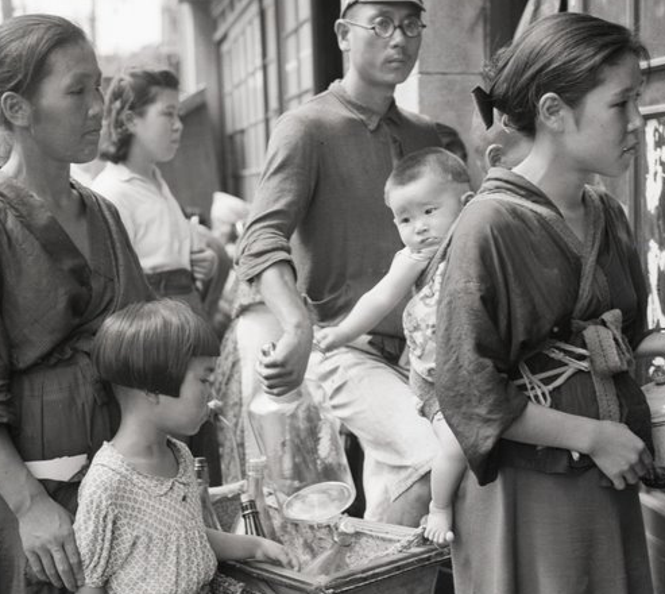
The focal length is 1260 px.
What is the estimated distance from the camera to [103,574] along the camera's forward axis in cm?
262

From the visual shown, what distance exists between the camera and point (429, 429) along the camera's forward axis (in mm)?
3692

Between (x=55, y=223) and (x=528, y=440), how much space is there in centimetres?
111

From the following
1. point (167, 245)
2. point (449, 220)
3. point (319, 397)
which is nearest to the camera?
point (449, 220)

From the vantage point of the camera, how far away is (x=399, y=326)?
3837 millimetres

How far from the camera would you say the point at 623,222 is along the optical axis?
274 centimetres

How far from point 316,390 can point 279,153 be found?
850mm

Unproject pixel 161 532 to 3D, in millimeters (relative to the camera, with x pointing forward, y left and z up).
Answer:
(2681, 362, -499)

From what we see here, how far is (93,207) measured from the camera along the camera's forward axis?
297cm

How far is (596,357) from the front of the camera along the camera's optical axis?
2.53m

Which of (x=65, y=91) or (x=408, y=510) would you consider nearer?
(x=65, y=91)

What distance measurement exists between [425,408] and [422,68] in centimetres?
230

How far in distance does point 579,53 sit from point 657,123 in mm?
1140

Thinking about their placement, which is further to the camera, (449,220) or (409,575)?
(449,220)

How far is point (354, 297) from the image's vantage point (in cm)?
387

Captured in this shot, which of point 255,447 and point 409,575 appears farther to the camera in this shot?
point 255,447

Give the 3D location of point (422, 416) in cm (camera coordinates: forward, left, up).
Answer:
(366, -26, -35)

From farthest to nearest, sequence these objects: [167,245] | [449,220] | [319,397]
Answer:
[167,245]
[319,397]
[449,220]

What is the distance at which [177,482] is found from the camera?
2754 millimetres

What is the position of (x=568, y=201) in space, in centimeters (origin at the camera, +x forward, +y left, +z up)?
(261, -49, 20)

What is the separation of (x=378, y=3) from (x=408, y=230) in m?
0.75

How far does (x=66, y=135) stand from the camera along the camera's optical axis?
278 cm

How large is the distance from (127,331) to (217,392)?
7.59 ft
